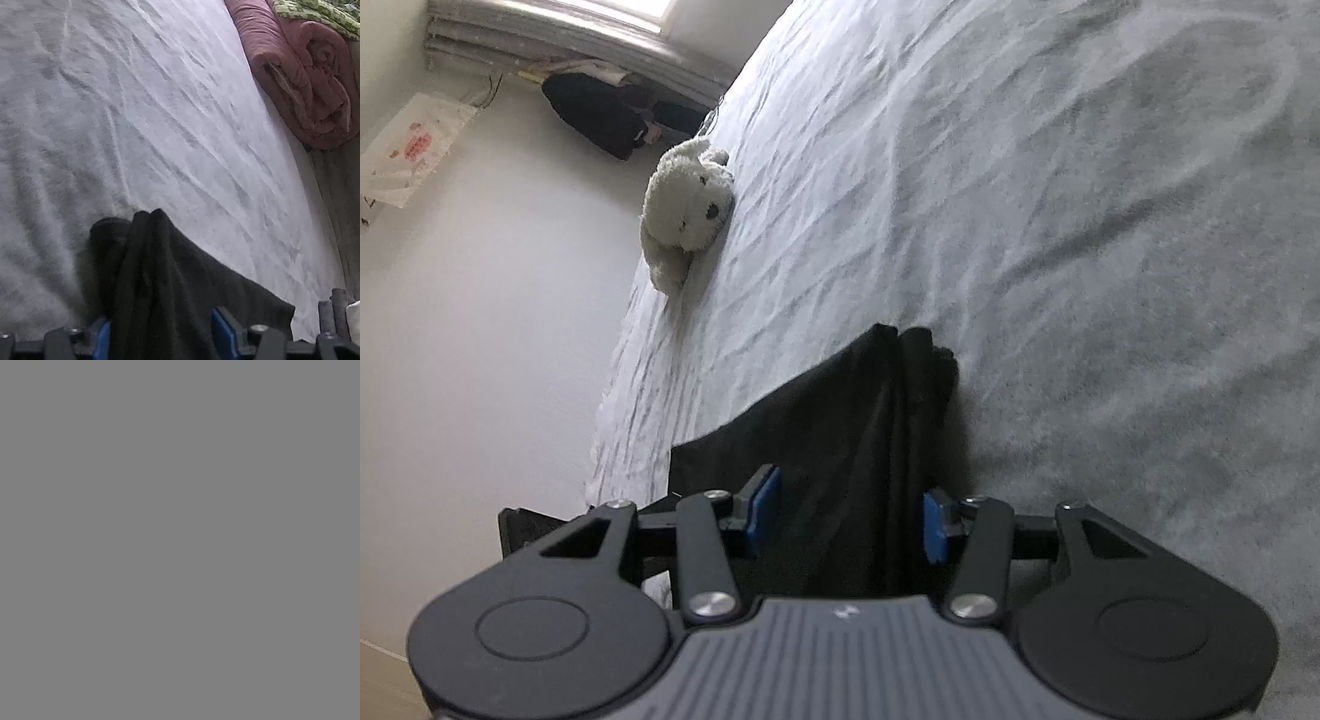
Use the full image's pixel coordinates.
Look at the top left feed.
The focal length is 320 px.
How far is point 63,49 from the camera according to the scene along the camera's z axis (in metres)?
0.19

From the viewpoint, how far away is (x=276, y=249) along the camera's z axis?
410 millimetres

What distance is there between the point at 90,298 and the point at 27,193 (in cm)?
5.5

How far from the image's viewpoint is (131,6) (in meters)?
0.32

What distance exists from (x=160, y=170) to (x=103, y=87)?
7.3cm

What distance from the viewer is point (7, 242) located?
111 mm

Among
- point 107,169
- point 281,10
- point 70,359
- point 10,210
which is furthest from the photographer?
point 281,10

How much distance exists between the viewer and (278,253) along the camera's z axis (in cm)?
41.3

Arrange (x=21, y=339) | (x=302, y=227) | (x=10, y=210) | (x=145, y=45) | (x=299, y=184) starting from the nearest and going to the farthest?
(x=21, y=339), (x=10, y=210), (x=145, y=45), (x=302, y=227), (x=299, y=184)

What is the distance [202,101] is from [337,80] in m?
0.75

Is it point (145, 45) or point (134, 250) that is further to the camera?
point (145, 45)

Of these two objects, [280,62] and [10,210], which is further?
[280,62]

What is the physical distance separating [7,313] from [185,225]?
15.3 cm

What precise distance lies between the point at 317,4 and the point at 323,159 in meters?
0.57

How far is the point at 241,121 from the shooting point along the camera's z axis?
49.8cm

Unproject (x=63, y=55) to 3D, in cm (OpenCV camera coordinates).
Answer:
(-7.3, -8.4, 18.7)

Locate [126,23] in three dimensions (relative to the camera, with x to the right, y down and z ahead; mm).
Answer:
(-50, -159, 288)

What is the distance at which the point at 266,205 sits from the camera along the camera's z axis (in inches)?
17.14

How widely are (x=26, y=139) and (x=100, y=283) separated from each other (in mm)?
77

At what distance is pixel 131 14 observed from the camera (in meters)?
0.31

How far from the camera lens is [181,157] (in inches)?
10.71

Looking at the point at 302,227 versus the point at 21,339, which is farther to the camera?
the point at 302,227

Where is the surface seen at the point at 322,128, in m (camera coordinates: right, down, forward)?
(0.498, -0.197, 1.039)
